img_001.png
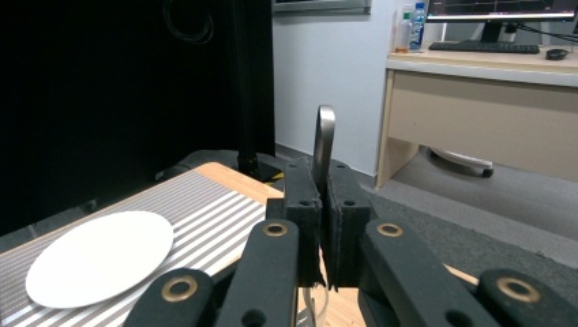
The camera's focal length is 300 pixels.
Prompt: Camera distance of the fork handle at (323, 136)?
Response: 9 centimetres

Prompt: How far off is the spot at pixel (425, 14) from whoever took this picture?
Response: 143 centimetres

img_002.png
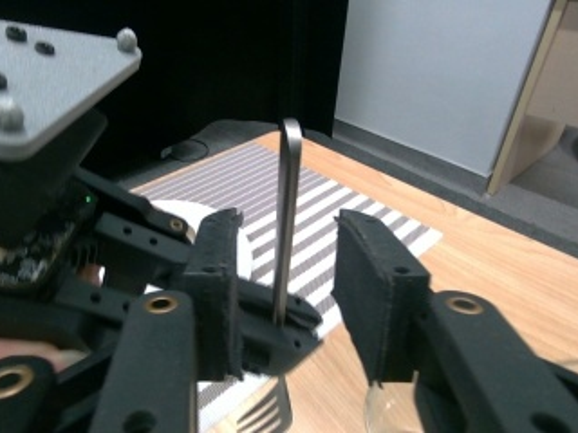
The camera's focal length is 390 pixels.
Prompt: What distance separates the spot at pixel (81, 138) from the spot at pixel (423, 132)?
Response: 166 centimetres

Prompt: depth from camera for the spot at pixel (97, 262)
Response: 14 centimetres

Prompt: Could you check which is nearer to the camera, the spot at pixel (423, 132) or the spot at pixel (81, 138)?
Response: the spot at pixel (81, 138)

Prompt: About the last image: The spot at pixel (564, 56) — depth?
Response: 121 centimetres

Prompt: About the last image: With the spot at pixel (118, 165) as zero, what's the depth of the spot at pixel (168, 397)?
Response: -150 centimetres

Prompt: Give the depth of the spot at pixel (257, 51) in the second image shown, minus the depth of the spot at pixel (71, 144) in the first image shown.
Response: 24 centimetres

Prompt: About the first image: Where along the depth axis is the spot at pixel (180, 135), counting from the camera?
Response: 173 centimetres

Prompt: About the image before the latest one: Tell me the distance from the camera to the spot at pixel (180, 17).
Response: 146 centimetres

